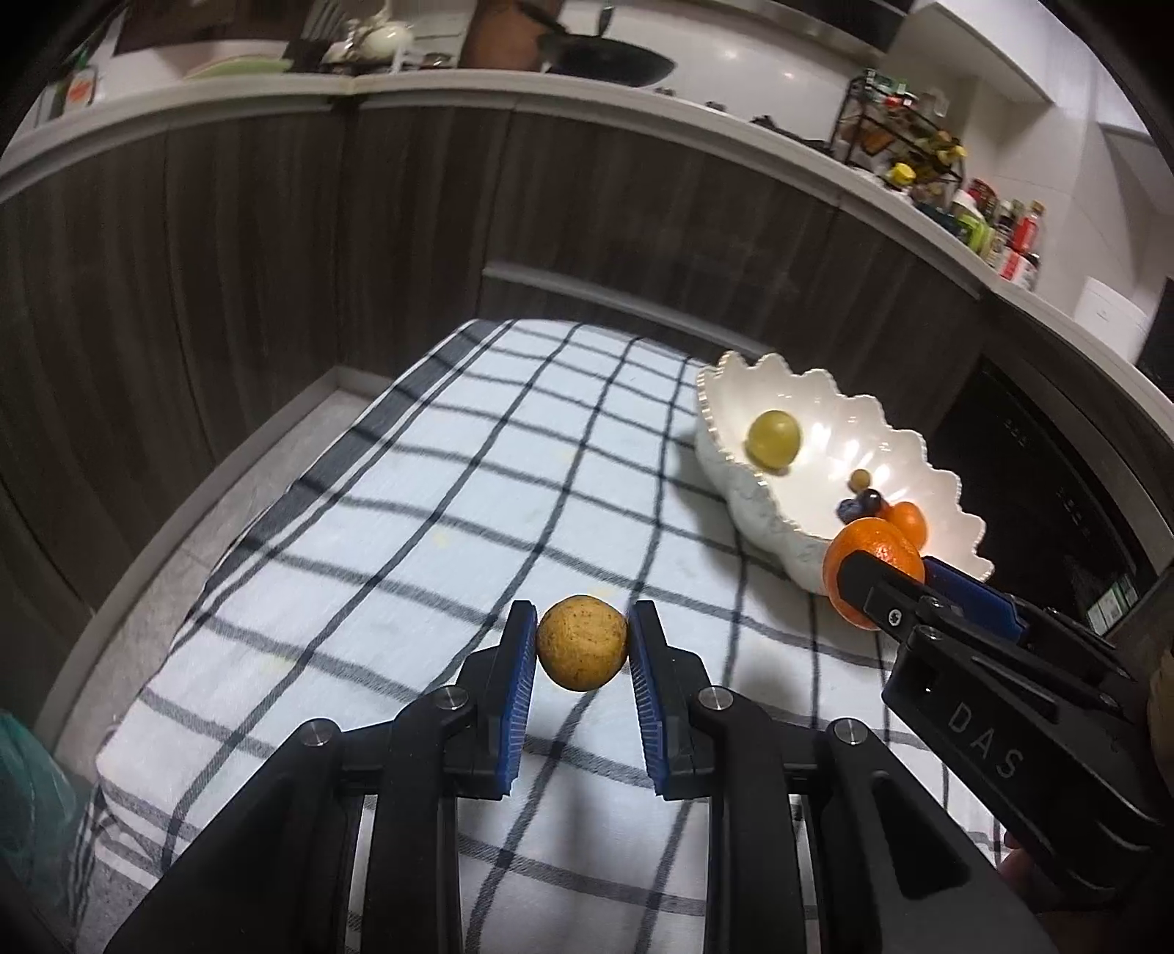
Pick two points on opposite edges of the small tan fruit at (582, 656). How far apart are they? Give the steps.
Real span ≈ 2.6 cm
Edges: (582, 594), (582, 692)
Span in pixels = 692 − 594 = 98 px
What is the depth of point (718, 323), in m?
0.77
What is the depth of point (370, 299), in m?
0.86
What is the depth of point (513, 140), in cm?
59.9
